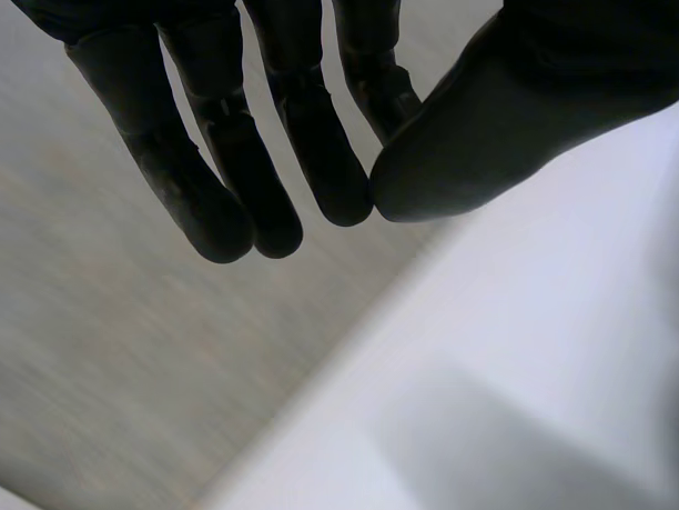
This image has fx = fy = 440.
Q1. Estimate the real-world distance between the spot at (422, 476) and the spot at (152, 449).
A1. 360 millimetres

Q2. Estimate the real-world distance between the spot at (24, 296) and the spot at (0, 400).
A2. 122 millimetres

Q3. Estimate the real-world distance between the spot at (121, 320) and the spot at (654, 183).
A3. 595 millimetres

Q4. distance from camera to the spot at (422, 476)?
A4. 368 millimetres

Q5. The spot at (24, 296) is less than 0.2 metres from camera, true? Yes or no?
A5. No

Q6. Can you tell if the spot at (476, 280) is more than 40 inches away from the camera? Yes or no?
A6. No

